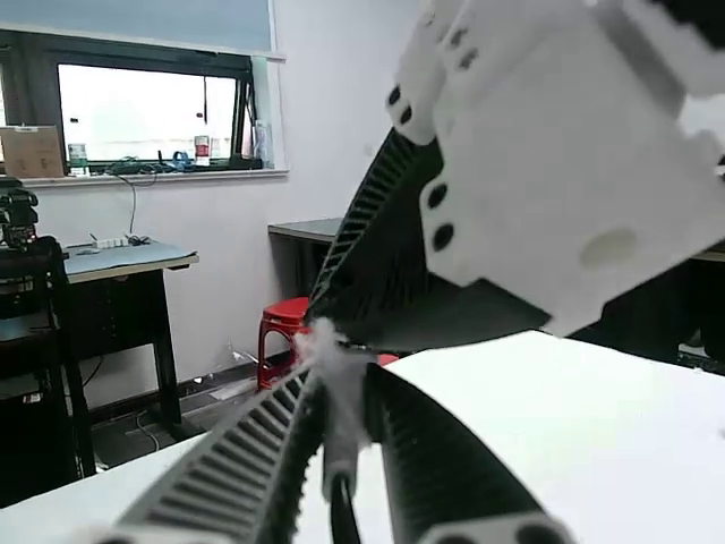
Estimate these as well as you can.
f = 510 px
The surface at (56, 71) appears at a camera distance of 1.8 m.
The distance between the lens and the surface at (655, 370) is 0.5 m.
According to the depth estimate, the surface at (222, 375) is 2.2 m from the camera.
